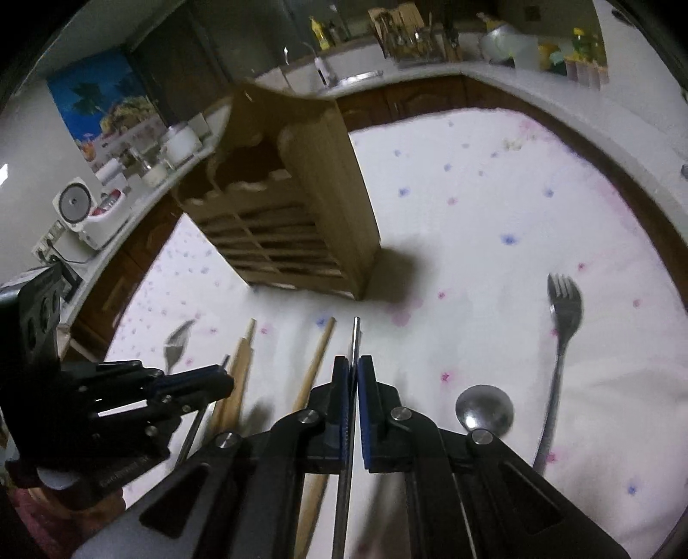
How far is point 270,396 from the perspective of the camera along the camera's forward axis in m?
0.18

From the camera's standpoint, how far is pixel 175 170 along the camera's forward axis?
1.25 meters

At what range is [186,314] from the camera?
288 millimetres

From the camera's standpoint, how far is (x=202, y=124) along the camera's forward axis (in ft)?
4.78

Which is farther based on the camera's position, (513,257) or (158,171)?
(158,171)

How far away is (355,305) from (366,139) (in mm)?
360

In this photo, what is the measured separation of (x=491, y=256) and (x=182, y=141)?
1.86 metres

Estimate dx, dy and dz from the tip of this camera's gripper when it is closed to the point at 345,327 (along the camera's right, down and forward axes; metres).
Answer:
(-0.003, -0.012, 0.071)

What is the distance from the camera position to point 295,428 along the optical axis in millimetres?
74

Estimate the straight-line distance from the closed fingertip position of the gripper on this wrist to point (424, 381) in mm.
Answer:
54

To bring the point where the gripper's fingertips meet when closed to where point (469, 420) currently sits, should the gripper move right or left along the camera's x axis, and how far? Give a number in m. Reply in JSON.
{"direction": "right", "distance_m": 0.067}

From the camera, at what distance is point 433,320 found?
178 mm

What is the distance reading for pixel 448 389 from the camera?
14.5cm

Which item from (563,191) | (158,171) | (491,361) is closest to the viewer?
(491,361)

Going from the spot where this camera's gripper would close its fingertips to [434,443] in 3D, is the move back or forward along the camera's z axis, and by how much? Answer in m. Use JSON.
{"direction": "back", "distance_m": 0.064}

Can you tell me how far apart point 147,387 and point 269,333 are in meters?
0.12

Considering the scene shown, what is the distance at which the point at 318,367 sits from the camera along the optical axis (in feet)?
0.61

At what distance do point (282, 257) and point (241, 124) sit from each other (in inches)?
4.88

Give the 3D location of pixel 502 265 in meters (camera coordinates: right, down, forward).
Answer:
(0.120, -0.024, 0.182)

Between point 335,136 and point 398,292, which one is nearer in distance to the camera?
point 335,136

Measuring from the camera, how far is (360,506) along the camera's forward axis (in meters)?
0.12

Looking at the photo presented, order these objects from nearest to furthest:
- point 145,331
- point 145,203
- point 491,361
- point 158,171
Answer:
point 491,361, point 145,331, point 145,203, point 158,171

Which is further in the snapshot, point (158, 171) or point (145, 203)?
point (158, 171)

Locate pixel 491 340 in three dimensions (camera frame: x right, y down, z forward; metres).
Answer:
(0.092, 0.029, 0.152)

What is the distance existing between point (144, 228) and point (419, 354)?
127.1 cm

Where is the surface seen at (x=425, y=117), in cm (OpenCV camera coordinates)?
(14.4, -33.4, 40.1)

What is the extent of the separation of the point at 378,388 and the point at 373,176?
0.30 meters
